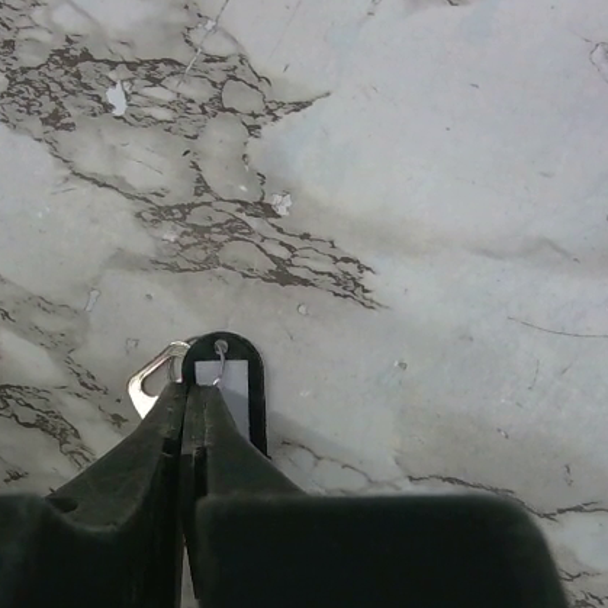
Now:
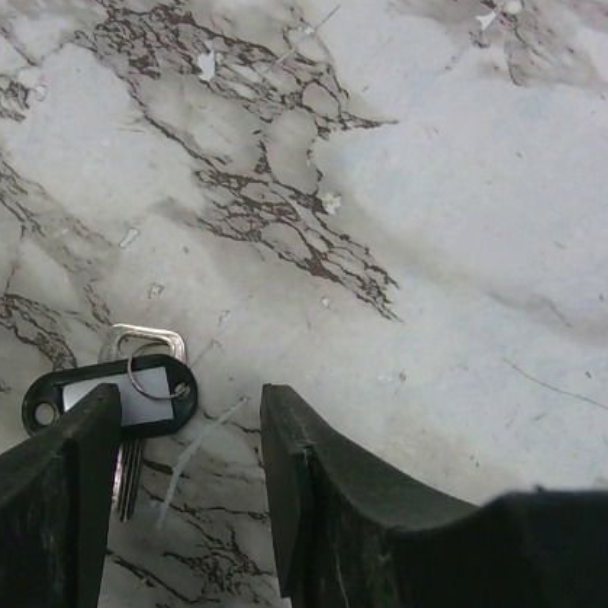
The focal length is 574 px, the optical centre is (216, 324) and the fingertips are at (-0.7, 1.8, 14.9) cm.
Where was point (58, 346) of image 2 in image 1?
[58, 422]
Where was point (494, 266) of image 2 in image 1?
[475, 219]
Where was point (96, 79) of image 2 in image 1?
[16, 149]
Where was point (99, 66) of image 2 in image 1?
[15, 135]
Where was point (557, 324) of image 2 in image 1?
[563, 262]
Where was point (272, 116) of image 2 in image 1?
[196, 131]
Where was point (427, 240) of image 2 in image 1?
[394, 212]
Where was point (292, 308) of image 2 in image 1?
[270, 325]
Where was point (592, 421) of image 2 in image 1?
out of view
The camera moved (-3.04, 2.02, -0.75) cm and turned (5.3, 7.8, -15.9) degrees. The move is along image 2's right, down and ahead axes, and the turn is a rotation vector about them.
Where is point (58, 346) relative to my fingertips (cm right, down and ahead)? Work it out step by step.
Match in image 1: (58, 422)
Lens distortion: small
Without the rotation = (58, 422) rotated by (-5.3, -7.8, 15.9) degrees = (-63, 422)
Disparity in x = -63 − 58 = -121 px
Pixels from centre = -63 − 216 = -279 px
Depth = (focal length × move right − pixels from centre × move ahead) ÷ disparity = (574 × (-3.04) − (-279) × (-0.75)) ÷ (-121) = (-1744.96 − 209.25) ÷ (-121) = -1954.21 ÷ (-121) = 16.2 cm
Right of the camera = (x − centre x) × depth ÷ focal length = (58 − 216) × 16.2 ÷ 574 = -4.5 cm
Down from the camera = (y − centre y) × depth ÷ focal length = (346 − 324) × 16.2 ÷ 574 = 0.6 cm
Offset = (right, down, depth) − fingertips = (-4.5, 0.6, 16.2) − (-0.7, 1.8, 14.9) = (-3.8, -1.2, 1.3) cm
If I closed now, would that point be between the fingertips? no
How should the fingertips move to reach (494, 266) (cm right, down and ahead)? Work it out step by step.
Match in image 1: (475, 219)
Lens distortion: small
Without the rotation = (475, 219) rotated by (-5.3, -7.8, 15.9) degrees = (396, 336)
Disparity in x = 396 − 494 = -98 px
Pixels from centre = 396 − 216 = 180 px
Depth = (focal length × move right − pixels from centre × move ahead) ÷ disparity = (574 × (-3.04) − 180 × (-0.75)) ÷ (-98) = (-1744.96 − (-135)) ÷ (-98) = -1609.96 ÷ (-98) = 16.4 cm
Right of the camera = (x − centre x) × depth ÷ focal length = (494 − 216) × 16.4 ÷ 574 = 7.9 cm
Down from the camera = (y − centre y) × depth ÷ focal length = (266 − 324) × 16.4 ÷ 574 = -1.7 cm
Offset = (right, down, depth) − fingertips = (7.9, -1.7, 16.4) − (-0.7, 1.8, 14.9) = (8.6, -3.5, 1.5) cm
If I closed now, would that point be between the fingertips? no
